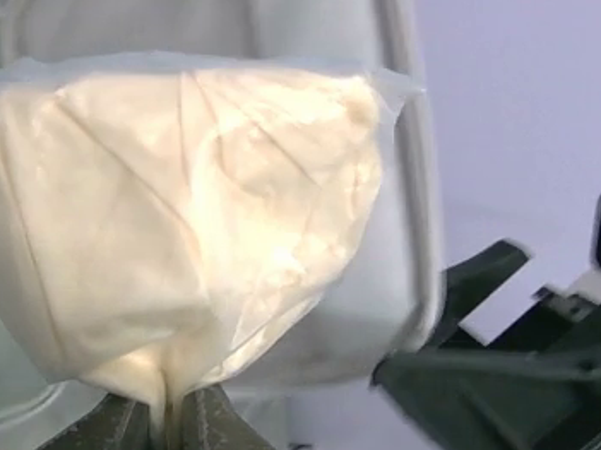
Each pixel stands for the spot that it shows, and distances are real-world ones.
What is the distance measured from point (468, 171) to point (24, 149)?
66.8 cm

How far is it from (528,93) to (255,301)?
652 millimetres

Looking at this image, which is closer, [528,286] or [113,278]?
[113,278]

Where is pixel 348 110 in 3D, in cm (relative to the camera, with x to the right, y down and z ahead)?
(0.8, -2.1, 12.9)

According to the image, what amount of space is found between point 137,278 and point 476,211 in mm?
654

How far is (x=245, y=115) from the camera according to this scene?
120 millimetres

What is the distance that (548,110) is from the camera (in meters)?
0.705

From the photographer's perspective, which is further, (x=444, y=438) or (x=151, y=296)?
(x=444, y=438)

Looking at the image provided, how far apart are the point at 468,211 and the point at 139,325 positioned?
2.152 ft

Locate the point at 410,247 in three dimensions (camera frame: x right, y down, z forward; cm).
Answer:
(4.5, 1.0, 29.4)

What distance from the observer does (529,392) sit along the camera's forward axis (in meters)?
0.272

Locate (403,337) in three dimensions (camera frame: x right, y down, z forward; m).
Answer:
(0.044, 0.050, 0.298)

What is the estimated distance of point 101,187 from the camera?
11.0 cm

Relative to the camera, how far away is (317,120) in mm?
127

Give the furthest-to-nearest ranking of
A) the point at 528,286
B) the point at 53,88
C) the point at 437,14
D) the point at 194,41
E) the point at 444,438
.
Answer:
the point at 437,14 → the point at 528,286 → the point at 194,41 → the point at 444,438 → the point at 53,88

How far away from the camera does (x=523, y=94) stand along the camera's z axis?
2.349ft

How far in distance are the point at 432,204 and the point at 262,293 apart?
185mm

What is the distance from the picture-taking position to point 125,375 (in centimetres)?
11.2

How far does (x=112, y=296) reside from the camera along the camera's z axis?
0.362 ft

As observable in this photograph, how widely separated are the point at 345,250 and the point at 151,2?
0.962 ft

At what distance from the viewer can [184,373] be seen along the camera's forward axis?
0.380ft

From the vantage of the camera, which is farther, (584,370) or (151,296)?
(584,370)

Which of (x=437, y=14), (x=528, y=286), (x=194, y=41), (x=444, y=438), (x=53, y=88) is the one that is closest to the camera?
(x=53, y=88)
